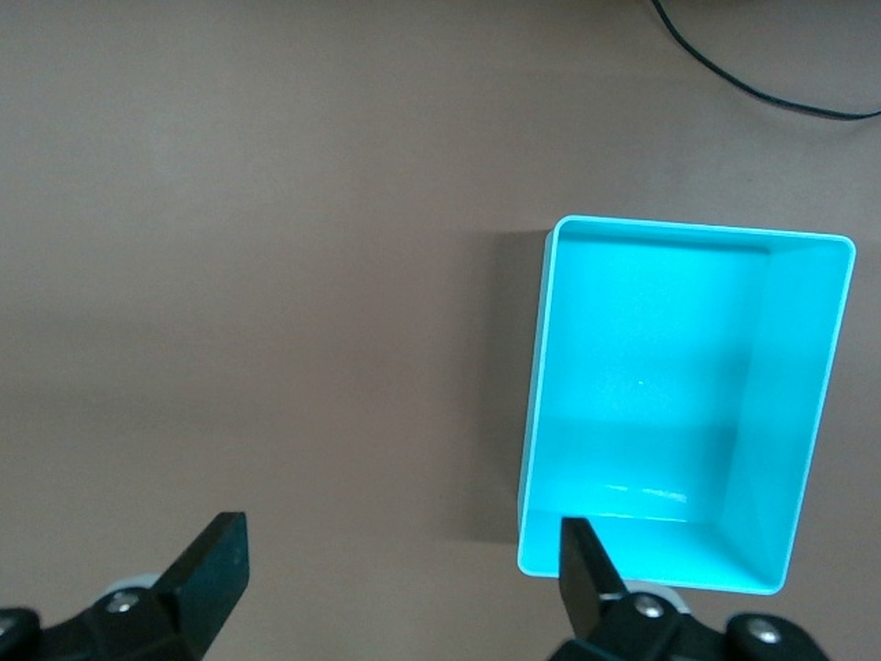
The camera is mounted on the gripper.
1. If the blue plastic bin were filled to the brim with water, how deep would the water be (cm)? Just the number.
9.5
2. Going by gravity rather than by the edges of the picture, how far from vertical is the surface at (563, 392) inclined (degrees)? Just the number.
90
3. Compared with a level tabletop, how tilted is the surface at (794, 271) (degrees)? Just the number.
89
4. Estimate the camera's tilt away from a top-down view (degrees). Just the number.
10
